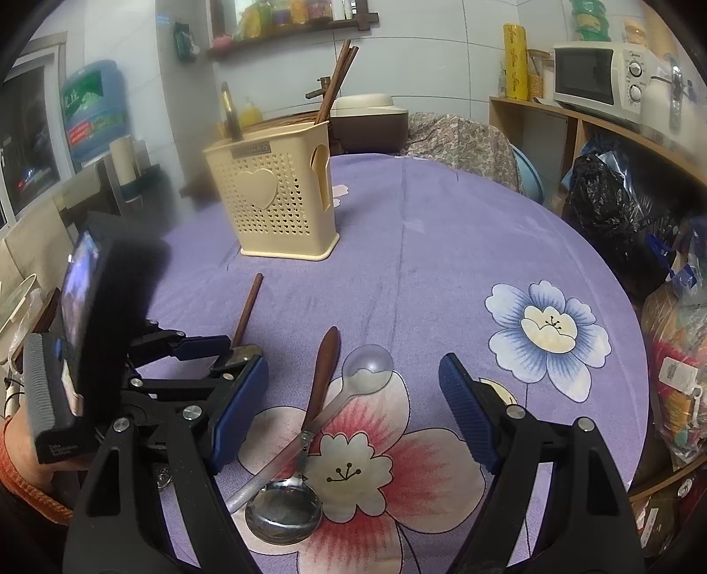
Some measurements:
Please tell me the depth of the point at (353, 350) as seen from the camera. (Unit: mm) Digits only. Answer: 218
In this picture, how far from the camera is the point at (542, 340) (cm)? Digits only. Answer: 19.5
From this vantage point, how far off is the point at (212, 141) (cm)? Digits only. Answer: 98.7
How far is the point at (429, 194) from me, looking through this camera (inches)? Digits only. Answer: 17.0
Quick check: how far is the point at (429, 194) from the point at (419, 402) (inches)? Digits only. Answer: 14.2
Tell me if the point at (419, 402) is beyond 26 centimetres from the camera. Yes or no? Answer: No.
